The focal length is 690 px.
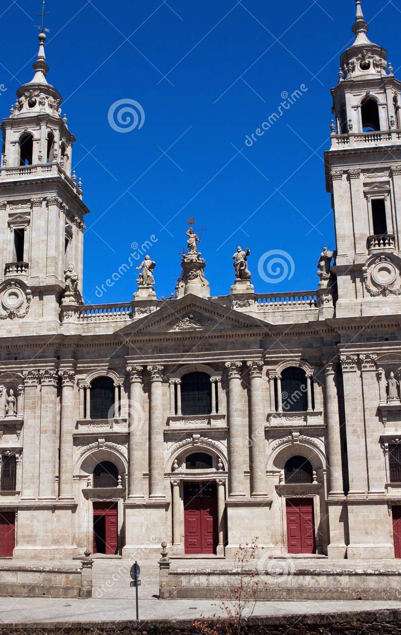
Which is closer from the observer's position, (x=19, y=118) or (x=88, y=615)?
(x=88, y=615)

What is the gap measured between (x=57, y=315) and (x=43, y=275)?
8.86 feet

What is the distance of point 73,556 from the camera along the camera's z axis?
3693cm

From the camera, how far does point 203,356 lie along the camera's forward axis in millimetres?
38780

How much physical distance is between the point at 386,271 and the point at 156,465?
1663cm

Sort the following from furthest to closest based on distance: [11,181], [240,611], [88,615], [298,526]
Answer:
[11,181] > [298,526] > [88,615] > [240,611]

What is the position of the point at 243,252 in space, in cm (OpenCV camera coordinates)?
(254, -382, 4047)

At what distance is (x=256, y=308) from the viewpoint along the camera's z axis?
129ft

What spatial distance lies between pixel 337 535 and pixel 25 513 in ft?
55.9

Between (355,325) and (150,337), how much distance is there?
1146 centimetres

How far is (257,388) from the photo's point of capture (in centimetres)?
3765

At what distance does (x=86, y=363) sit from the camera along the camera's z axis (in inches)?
1583

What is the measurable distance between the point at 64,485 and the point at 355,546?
16128 mm

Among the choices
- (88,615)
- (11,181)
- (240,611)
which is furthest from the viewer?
(11,181)

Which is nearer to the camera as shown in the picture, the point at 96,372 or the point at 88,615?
the point at 88,615

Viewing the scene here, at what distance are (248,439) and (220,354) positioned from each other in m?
5.03

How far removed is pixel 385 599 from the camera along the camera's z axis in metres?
20.9

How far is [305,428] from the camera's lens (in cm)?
3698

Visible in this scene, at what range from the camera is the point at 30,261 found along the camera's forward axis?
4219 centimetres

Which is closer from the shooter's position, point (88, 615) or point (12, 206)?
point (88, 615)

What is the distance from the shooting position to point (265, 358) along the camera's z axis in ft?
127

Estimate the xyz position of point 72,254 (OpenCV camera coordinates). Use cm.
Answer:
(-851, -420, 4592)

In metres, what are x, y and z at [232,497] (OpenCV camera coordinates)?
(1.70, 9.61, 36.26)
